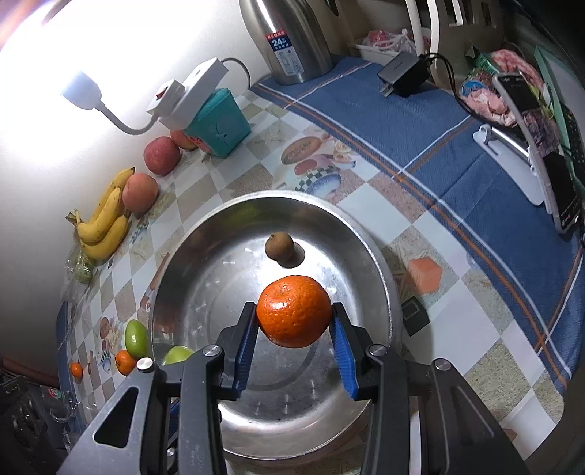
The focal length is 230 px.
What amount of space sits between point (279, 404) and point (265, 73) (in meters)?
0.578

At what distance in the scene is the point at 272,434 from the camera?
5.42 inches

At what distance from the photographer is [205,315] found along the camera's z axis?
213 millimetres

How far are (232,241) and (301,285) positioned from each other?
13.5 centimetres

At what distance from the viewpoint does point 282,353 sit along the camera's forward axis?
0.561ft

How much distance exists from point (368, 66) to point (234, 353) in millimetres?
463

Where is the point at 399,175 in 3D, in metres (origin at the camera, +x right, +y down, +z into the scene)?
(0.104, -0.073, 0.190)

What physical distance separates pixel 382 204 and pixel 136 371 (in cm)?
20.7

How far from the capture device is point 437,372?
61mm

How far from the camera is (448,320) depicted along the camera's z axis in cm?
13.1

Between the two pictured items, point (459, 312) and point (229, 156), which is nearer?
point (459, 312)

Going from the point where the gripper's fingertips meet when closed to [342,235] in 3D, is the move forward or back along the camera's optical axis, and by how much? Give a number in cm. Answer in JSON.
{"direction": "forward", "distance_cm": 3.6}

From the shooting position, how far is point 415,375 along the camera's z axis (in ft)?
0.219

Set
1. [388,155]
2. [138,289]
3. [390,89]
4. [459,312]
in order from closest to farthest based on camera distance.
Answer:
[459,312] → [388,155] → [390,89] → [138,289]

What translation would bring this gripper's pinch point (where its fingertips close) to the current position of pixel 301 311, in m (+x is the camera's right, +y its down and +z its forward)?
(0.003, -0.008, -0.026)

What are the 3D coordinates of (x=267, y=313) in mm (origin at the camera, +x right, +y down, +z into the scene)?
(-11, 31, 106)

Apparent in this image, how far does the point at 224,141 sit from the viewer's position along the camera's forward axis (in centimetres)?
28.4

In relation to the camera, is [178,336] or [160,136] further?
[160,136]

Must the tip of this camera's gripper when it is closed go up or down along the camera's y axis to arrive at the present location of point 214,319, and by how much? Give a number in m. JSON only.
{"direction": "down", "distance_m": 0.031}

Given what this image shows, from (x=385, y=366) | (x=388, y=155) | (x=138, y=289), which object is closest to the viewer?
(x=385, y=366)

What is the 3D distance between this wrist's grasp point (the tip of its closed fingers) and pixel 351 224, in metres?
0.074

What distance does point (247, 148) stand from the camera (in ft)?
0.960

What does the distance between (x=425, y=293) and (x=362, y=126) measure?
20.1 cm

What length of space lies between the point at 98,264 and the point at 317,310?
0.536 meters

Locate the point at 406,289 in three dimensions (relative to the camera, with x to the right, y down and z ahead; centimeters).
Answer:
(8.8, 2.9, 15.3)

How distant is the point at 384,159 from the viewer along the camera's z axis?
20.3 cm

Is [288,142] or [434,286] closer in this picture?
[434,286]
